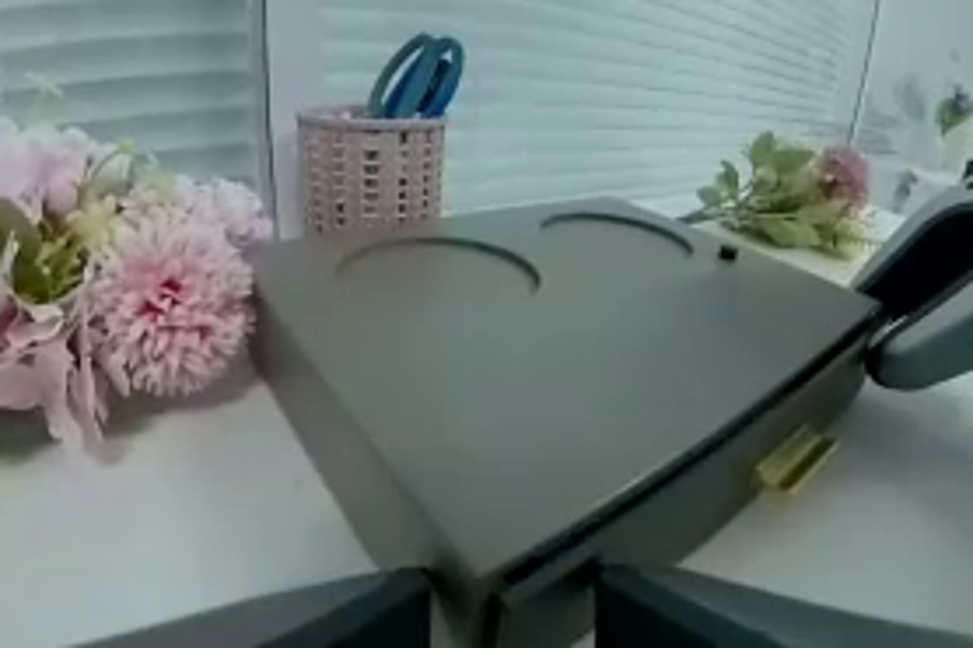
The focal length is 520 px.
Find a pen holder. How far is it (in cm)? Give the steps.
Location: (369, 173)
Edges: (302, 169), (442, 169)
Size in pixels = 442 - 302 = 140 px
Actual size ≈ 7.8 cm
Distance = focal length · actual size / size in pixels = 520 · 7.8 / 140 = 29.0 cm
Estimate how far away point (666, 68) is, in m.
0.56
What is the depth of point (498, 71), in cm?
42.3
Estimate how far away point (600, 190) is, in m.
0.57
